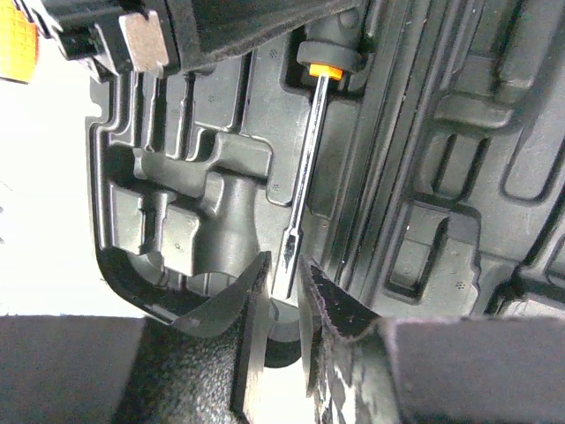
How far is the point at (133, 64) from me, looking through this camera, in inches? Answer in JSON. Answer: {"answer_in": 2.7}
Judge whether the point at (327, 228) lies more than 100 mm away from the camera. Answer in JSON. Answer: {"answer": true}
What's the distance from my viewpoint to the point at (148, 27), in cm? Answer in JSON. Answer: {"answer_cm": 6.7}
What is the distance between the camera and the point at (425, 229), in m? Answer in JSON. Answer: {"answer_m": 0.144}
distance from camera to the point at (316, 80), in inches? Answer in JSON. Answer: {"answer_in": 5.8}
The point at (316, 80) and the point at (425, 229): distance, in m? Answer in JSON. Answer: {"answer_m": 0.078}
